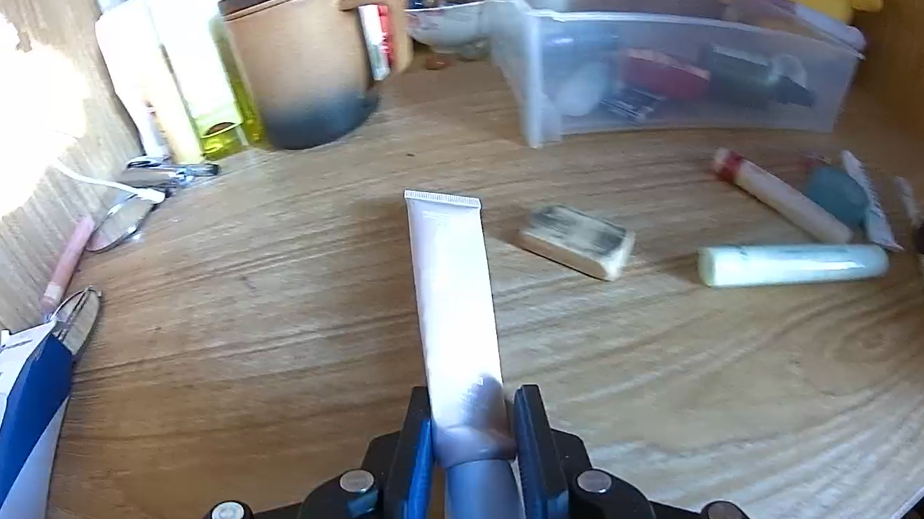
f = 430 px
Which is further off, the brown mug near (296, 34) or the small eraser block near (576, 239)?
The brown mug
